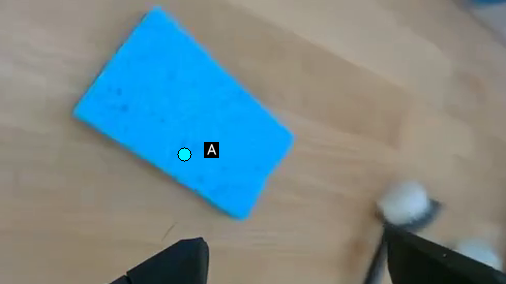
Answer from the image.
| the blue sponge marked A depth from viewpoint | 176mm |
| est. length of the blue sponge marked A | 104mm |
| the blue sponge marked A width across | 62mm |
